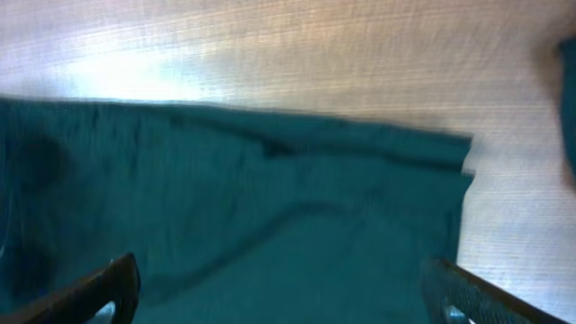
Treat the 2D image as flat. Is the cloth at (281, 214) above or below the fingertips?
above
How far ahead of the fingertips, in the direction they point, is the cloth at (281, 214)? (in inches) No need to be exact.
5 inches
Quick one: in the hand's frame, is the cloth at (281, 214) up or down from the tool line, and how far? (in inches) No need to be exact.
down: 3 inches
